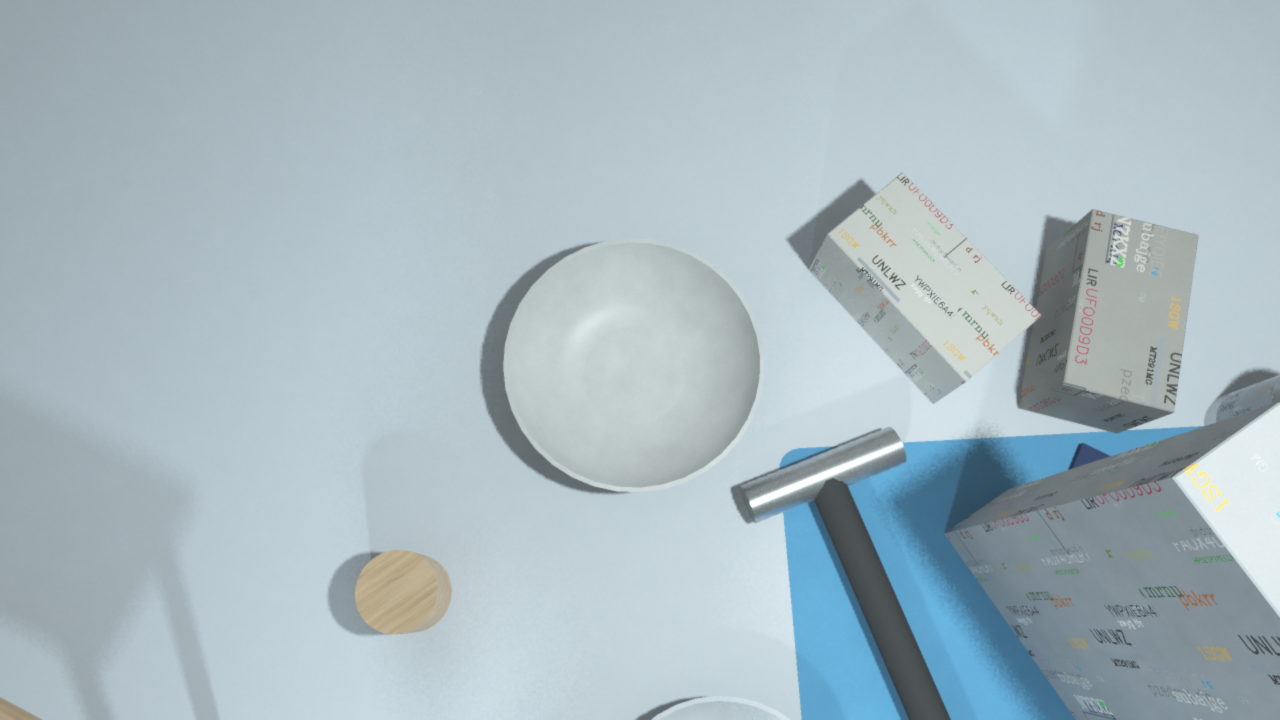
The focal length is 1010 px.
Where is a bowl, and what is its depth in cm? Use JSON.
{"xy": [634, 365], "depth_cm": 70.6}
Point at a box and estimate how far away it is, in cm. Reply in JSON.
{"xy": [1110, 323], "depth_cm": 63.9}
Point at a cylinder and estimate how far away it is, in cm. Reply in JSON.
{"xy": [402, 592], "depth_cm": 62.3}
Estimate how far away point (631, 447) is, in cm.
68.9
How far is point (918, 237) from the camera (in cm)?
65.8
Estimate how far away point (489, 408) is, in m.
0.703
